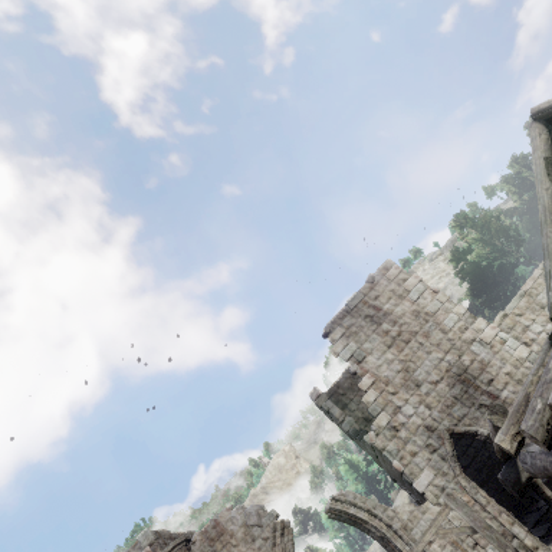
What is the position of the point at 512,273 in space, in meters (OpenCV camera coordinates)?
(26.38, -0.39, 50.25)

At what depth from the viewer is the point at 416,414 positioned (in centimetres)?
1592

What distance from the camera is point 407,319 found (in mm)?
17572

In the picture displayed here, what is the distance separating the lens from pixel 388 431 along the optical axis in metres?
15.9

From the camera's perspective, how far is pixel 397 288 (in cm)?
1831

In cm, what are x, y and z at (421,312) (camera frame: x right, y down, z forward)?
(563, 134, 1756)

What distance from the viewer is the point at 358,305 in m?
18.4

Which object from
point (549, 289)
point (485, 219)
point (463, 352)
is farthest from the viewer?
point (485, 219)

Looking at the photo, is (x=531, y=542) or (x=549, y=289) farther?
(x=531, y=542)

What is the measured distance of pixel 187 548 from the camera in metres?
16.1

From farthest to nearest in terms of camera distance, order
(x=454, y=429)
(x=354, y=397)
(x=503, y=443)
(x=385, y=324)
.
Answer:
(x=354, y=397) > (x=385, y=324) > (x=454, y=429) > (x=503, y=443)

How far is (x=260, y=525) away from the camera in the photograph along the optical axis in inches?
616

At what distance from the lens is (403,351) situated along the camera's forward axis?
1706 cm

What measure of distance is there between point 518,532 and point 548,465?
8792mm

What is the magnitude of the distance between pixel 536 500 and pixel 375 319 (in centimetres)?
940

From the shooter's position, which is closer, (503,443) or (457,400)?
(503,443)

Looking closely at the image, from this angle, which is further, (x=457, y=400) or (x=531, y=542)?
(x=457, y=400)

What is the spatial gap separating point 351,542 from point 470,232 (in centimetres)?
5421

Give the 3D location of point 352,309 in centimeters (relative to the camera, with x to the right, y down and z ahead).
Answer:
(313, 128, 1840)

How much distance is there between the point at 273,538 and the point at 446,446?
6.20m

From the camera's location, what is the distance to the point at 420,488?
1485 cm

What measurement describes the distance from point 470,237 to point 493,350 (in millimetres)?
38618

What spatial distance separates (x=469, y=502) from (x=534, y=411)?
9.45 meters
